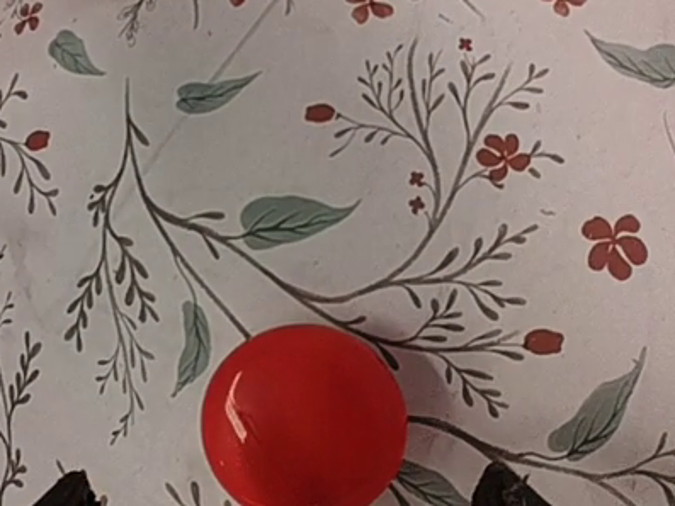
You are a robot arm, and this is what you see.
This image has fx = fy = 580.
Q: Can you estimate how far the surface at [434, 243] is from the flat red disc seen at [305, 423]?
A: 54 mm.
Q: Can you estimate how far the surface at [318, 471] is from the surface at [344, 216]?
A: 64 mm.
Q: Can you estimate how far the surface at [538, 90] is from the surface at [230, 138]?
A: 85 mm.
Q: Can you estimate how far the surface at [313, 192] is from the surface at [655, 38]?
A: 103 mm.
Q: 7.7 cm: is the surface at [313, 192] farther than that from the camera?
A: Yes.
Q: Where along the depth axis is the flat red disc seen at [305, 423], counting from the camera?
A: 123 mm.
